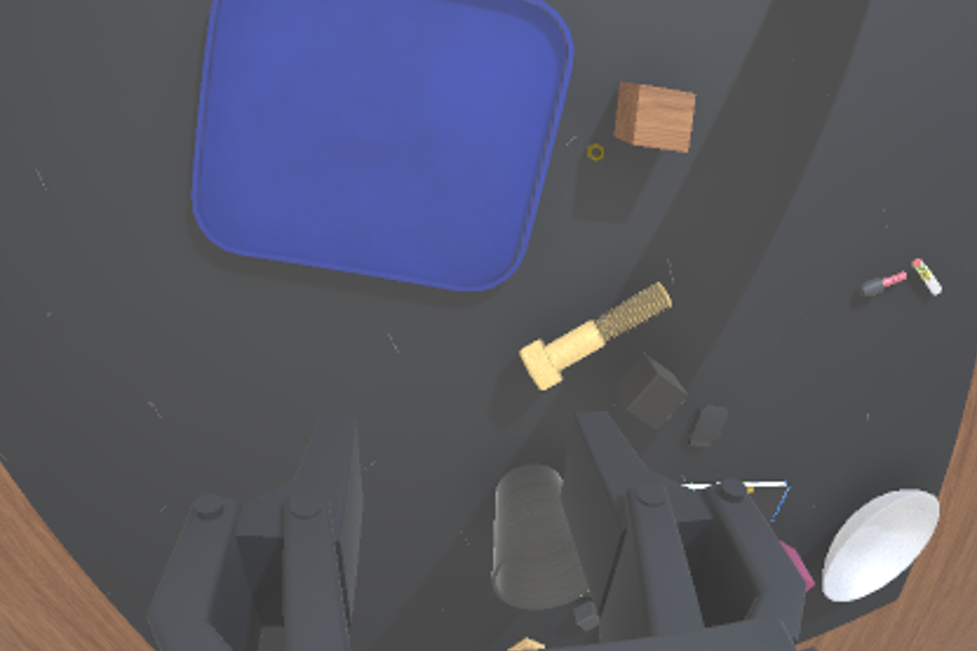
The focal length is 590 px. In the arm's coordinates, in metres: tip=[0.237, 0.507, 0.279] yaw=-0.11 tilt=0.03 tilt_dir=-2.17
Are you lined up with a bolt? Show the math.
Bolt: pixel (590, 337)
Where the gripper would land: (433, 183)
Offset right in the picture ≈ 0.103 m
Offset up in the picture ≈ -0.095 m
Picture right, in the arm's axes = (cos(yaw), sin(yaw)) = (cos(-0.11), sin(-0.11)) = (0.994, -0.110)
Picture up, in the arm's axes = (-sin(yaw), cos(yaw)) = (0.110, 0.994)
Move = offset right × picture right + offset up × picture up = 0.103 × (0.994, -0.110) + (-0.095) × (0.110, 0.994) = (0.092, -0.106) m
New position = tip + move = (0.237, 0.507) + (0.092, -0.106) = (0.329, 0.401) m
Distance to move = √(0.092² + (-0.106)²) = 0.140 m
Lined up (within 0.02 m)? 0.140 ≥ 0.02, so no
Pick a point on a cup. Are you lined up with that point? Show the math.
Cup: pixel (531, 522)
Where the gripper would land: (433, 183)
Offset right in the picture ≈ 0.067 m
Offset up in the picture ≈ -0.212 m
Picture right, in the arm's axes = (cos(yaw), sin(yaw)) = (cos(-0.11), sin(-0.11)) = (0.994, -0.110)
Picture up, in the arm's axes = (-sin(yaw), cos(yaw)) = (0.110, 0.994)
Move = offset right × picture right + offset up × picture up = 0.067 × (0.994, -0.110) + (-0.212) × (0.110, 0.994) = (0.043, -0.218) m
New position = tip + move = (0.237, 0.507) + (0.043, -0.218) = (0.280, 0.289) m
Distance to move = √(0.043² + (-0.218)²) = 0.222 m
Lined up (within 0.02 m)? 0.222 ≥ 0.02, so no
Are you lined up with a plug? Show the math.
Plug: pixel (879, 285)
Where the gripper would land: (433, 183)
Offset right in the picture ≈ 0.356 m
Offset up in the picture ≈ -0.054 m
Picture right, in the arm's axes = (cos(yaw), sin(yaw)) = (cos(-0.11), sin(-0.11)) = (0.994, -0.110)
Picture up, in the arm's axes = (-sin(yaw), cos(yaw)) = (0.110, 0.994)
Move = offset right × picture right + offset up × picture up = 0.356 × (0.994, -0.110) + (-0.054) × (0.110, 0.994) = (0.348, -0.093) m
New position = tip + move = (0.237, 0.507) + (0.348, -0.093) = (0.585, 0.414) m
Distance to move = √(0.348² + (-0.093)²) = 0.360 m
Lined up (within 0.02 m)? 0.360 ≥ 0.02, so no
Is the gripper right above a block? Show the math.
Block: pixel (654, 116)
Where the gripper would land: (433, 183)
Offset right in the picture ≈ 0.124 m
Offset up in the picture ≈ 0.051 m
Picture right, in the arm's axes = (cos(yaw), sin(yaw)) = (cos(-0.11), sin(-0.11)) = (0.994, -0.110)
Picture up, in the arm's axes = (-sin(yaw), cos(yaw)) = (0.110, 0.994)
Move = offset right × picture right + offset up × picture up = 0.124 × (0.994, -0.110) + 0.051 × (0.110, 0.994) = (0.129, 0.037) m
New position = tip + move = (0.237, 0.507) + (0.129, 0.037) = (0.366, 0.544) m
Distance to move = √(0.129² + 0.037²) = 0.134 m
Lined up (within 0.02 m)? 0.134 ≥ 0.02, so no
